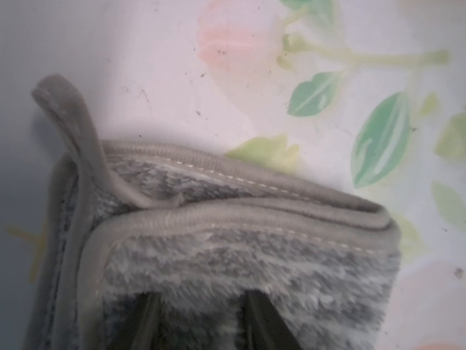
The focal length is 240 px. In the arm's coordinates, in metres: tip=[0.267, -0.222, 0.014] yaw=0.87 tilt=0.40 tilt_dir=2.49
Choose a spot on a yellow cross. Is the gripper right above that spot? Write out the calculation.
Yellow cross: pixel (37, 239)
Where the gripper would land: (204, 281)
Error right in the image ~ -0.068 m
Error up in the image ~ 0.016 m
Image right, in the arm's axes = (cos(yaw), sin(yaw)) = (cos(0.87), sin(0.87)) = (0.645, 0.764)
Image up, in the arm's axes = (-sin(yaw), cos(yaw)) = (-0.764, 0.645)
Move = error right * image right + error up * image up = -0.068 * (0.645, 0.764) + 0.016 * (-0.764, 0.645) = (-0.056, -0.042) m
Target = tip + move = (0.267, -0.222) + (-0.056, -0.042) = (0.211, -0.264) m
Distance to move = sqrt((-0.056)**2 + (-0.042)**2) = 0.070 m
Lined up (within 0.02 m)? 0.070 >= 0.02, so no
